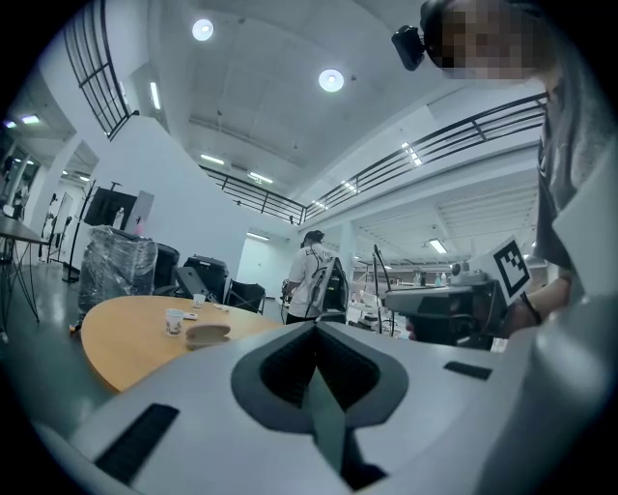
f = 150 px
nearer of the spot at 348,123 and the spot at 349,218 ... the spot at 349,218
